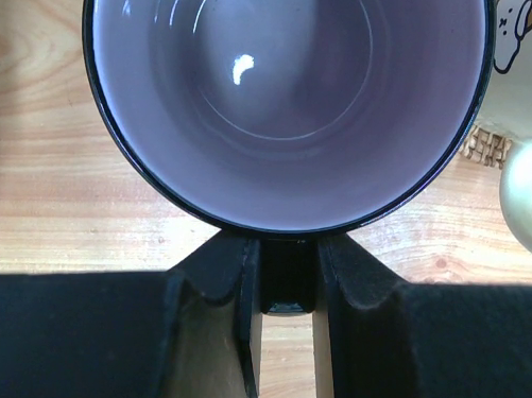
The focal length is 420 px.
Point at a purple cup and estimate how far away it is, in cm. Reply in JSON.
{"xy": [289, 50], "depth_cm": 14.5}
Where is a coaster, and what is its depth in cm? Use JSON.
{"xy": [484, 148], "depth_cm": 19.2}
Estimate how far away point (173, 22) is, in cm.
12.1
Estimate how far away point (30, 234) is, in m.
0.19
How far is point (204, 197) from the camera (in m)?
0.10
